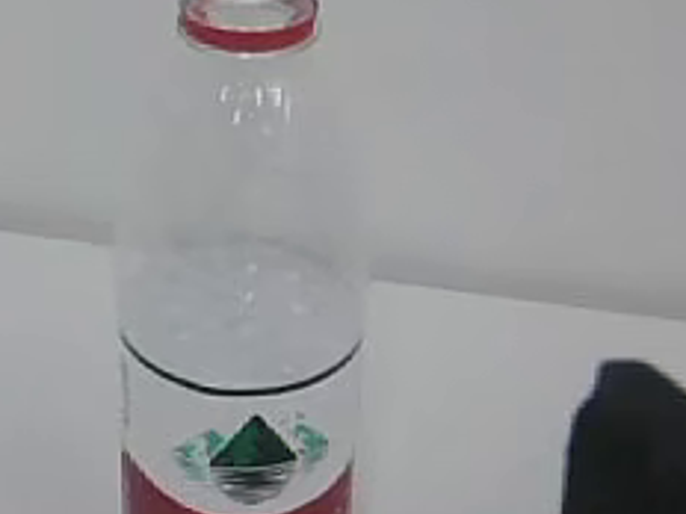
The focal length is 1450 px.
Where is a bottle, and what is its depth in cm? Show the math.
Position in the image: (235, 243)
Edges: (122, 342), (359, 342)
Size in the image = 359 - 122 = 237 px
True size ≈ 5.8 cm
Distance = focal length · true size / size in the image = 1450 · 5.8 / 237 = 35.5 cm
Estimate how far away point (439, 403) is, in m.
0.53
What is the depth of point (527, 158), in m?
0.57
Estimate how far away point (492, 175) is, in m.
0.58
